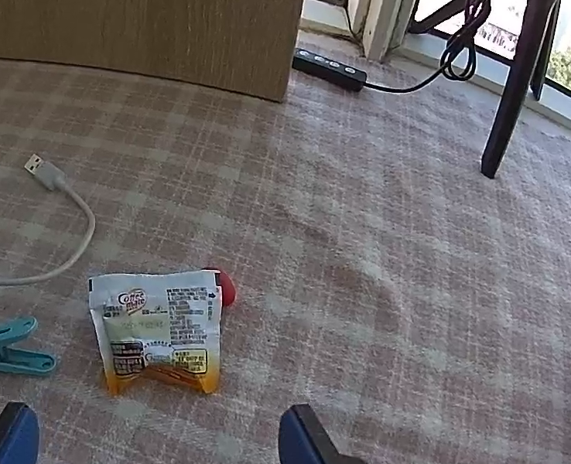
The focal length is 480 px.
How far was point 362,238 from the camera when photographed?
11.10 inches

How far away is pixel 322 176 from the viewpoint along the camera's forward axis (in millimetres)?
308

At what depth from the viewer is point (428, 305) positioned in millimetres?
264

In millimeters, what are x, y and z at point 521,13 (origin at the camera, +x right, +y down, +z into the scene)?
(256, -223, 410)

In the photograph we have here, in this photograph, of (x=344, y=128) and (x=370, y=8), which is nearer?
(x=344, y=128)

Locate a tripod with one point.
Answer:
(537, 27)

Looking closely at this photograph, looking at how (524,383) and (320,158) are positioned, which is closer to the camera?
(524,383)

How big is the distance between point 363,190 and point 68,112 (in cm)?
21.0

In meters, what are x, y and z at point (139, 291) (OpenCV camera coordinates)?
(-0.064, 0.026, 0.203)

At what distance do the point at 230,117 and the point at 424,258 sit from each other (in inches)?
6.32

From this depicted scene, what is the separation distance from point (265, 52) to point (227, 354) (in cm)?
21.3

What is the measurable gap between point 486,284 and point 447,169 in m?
0.10

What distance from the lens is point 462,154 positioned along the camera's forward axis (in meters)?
0.36

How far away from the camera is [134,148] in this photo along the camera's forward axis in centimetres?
29.4

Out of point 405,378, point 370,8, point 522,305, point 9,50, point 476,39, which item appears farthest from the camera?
point 476,39

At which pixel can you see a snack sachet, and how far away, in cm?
(159,340), 19.7 cm

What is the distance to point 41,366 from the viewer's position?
194 millimetres

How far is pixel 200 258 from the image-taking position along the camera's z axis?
25.1 cm

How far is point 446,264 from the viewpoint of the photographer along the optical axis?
28.5cm
